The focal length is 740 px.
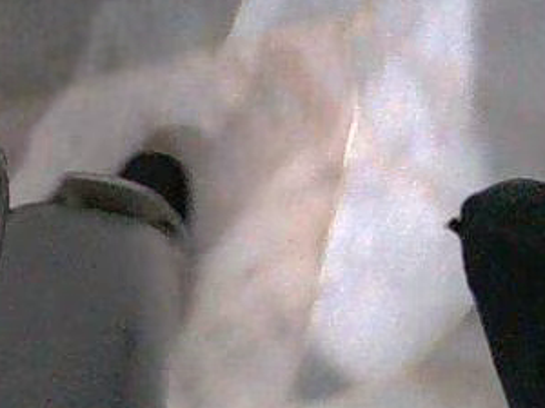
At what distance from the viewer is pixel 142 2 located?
58.1 centimetres

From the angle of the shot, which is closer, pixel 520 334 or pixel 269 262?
pixel 520 334

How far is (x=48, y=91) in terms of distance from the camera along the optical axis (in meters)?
0.577

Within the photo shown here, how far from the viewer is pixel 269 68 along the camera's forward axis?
1.991ft

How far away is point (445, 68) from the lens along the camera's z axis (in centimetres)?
63.1

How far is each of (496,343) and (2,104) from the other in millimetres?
542

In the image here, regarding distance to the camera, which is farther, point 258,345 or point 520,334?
point 258,345

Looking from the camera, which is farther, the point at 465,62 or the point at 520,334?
the point at 465,62

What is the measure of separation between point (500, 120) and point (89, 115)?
341 mm

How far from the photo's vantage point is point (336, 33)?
61.2 cm

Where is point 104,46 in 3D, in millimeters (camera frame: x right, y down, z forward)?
(-135, -128, 580)

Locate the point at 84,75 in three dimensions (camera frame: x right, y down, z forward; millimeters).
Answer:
(-152, -104, 580)

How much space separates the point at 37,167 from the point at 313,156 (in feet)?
0.748

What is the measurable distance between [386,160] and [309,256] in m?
0.103

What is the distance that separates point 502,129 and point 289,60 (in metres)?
0.188

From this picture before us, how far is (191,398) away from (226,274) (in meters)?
0.112

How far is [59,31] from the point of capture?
0.573m

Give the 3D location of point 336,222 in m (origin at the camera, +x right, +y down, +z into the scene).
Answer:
(0.052, 0.015, 0.637)

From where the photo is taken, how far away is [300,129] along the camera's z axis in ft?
2.028

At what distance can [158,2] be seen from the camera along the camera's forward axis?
0.583m

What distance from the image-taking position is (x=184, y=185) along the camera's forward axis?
0.598m
